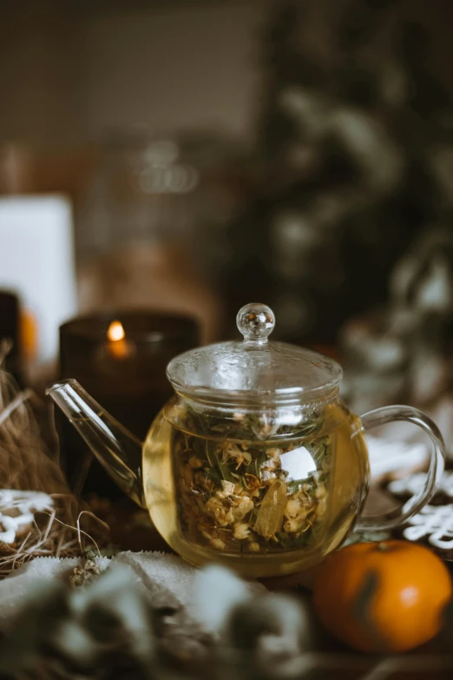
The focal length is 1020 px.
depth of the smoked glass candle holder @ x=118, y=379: 593 millimeters
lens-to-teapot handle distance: 471 millimeters
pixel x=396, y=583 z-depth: 423 millimeters
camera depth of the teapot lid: 456 millimeters
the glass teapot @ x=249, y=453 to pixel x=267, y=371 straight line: 38 millimeters
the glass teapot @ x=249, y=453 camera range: 440 millimeters
